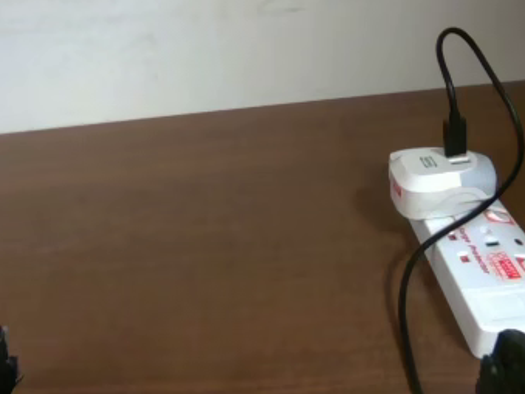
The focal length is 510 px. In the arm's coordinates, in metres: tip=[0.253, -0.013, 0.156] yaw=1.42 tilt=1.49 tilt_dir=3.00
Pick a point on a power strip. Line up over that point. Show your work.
Power strip: at (507, 292)
Going straight down, the gripper lands: below the picture
Offset right in the picture ≈ 0.131 m
Offset up in the picture ≈ 0.151 m
Picture right, in the arm's axes = (cos(yaw), sin(yaw)) = (cos(1.42), sin(1.42)) = (0.150, 0.989)
Picture up, in the arm's axes = (-sin(yaw), cos(yaw)) = (-0.989, 0.150)
Move = offset right × picture right + offset up × picture up = 0.131 × (0.150, 0.989) + 0.151 × (-0.989, 0.150) = (-0.130, 0.152) m
New position = tip + move = (0.253, -0.013) + (-0.130, 0.152) = (0.123, 0.139) m
Distance to move = √((-0.130)² + 0.152²) = 0.200 m
Lined up already (within 0.02 m)? 0.200 ≥ 0.02, so no
